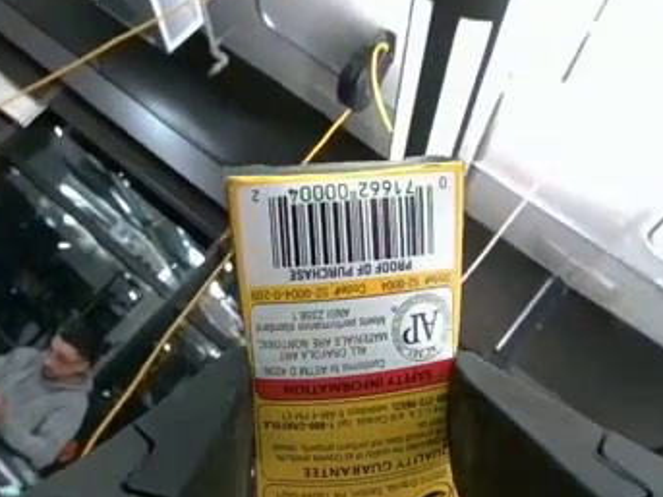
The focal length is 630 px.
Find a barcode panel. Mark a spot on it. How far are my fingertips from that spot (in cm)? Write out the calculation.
Where the fingertips would meet: at (346, 377), depth ≈ 11.0 cm
Barcode panel: at (345, 223), depth ≈ 9.0 cm
Ahead = object depth - fingertip depth = 9.0 - 11.0 = -2.0 cm
Right of the fingertips ≈ -0.2 cm
Down from the fingertips ≈ -2.5 cm
Distance = sqrt(ahead^2 + right^2 + down^2) = sqrt((-2.0)^2 + (-0.2)^2 + (-2.5)^2) = 3.2 cm
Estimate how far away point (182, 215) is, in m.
3.542
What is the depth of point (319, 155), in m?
3.519
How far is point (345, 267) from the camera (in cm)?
9.1
